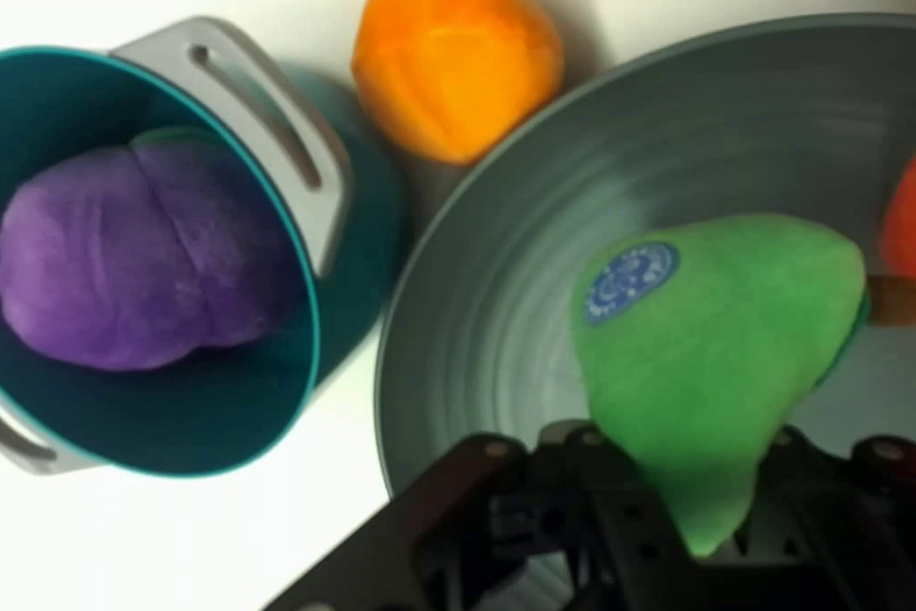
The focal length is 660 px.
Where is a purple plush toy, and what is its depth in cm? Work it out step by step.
Location: (137, 262)
Opposite edges: (107, 148), (173, 362)
Span in pixels = √((173 - 107)² + (362 - 148)²) = 224 px
Physical span ≈ 6.3 cm
Distance = focal length · physical span / span in pixels = 660 · 6.3 / 224 = 18.6 cm
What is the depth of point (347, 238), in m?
0.164
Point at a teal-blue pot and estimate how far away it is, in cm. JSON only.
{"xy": [191, 413], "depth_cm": 20.8}
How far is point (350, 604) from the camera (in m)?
0.086
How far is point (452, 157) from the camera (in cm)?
18.3
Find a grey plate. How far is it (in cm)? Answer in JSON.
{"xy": [478, 352], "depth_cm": 23.2}
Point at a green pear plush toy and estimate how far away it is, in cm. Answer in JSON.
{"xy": [713, 298], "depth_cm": 12.9}
